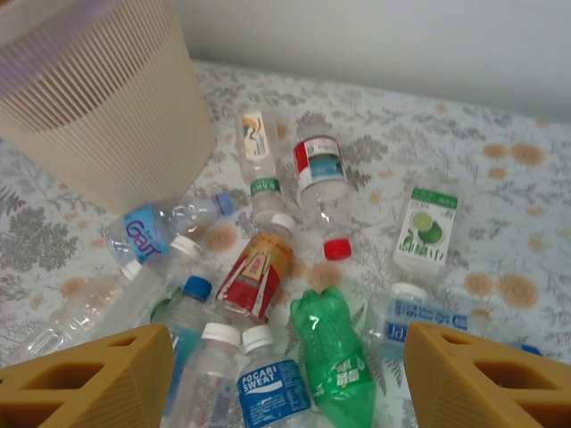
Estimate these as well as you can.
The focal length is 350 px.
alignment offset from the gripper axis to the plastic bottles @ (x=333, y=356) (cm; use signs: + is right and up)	(4, -19)
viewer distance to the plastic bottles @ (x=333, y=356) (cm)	33
